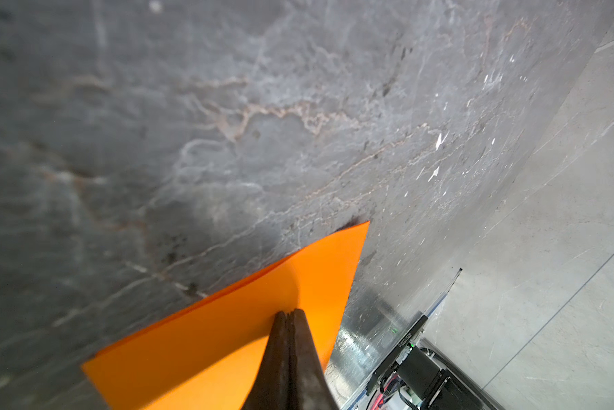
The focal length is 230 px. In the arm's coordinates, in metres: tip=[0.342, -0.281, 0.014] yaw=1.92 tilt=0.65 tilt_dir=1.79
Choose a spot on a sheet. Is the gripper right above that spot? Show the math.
Sheet: pixel (211, 337)
Going straight down, the gripper lands at: (282, 319)
Error right in the picture ≈ -0.027 m
Error up in the picture ≈ 0.019 m (measured in the arm's xy plane; from this camera angle, the point appears below the landing spot)
Picture right, in the arm's axes = (cos(yaw), sin(yaw)) = (cos(1.92), sin(1.92)) = (-0.342, 0.940)
Picture up, in the arm's axes = (-sin(yaw), cos(yaw)) = (-0.940, -0.342)
Move = error right · picture right + error up · picture up = -0.027 · (-0.342, 0.940) + 0.019 · (-0.940, -0.342) = (-0.009, -0.032) m
New position = tip + move = (0.342, -0.281) + (-0.009, -0.032) = (0.333, -0.313) m
Length of the move = √((-0.009)² + (-0.032)²) = 0.033 m
Lined up (within 0.02 m)? 0.033 ≥ 0.02, so no
